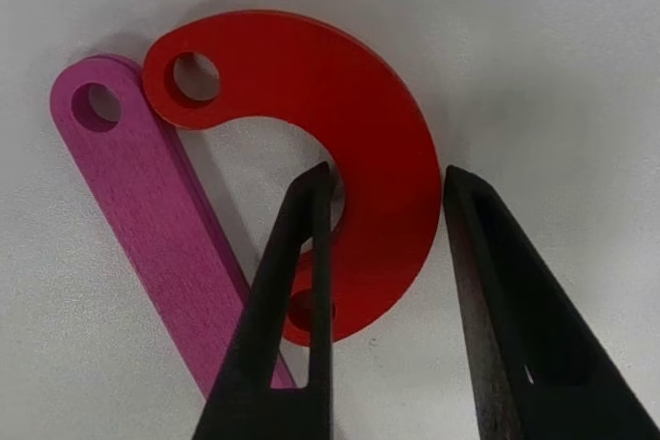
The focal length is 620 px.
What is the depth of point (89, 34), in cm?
10.0
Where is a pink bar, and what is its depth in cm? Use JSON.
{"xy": [146, 204], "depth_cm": 10.7}
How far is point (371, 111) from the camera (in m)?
0.099
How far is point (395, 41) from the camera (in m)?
0.099
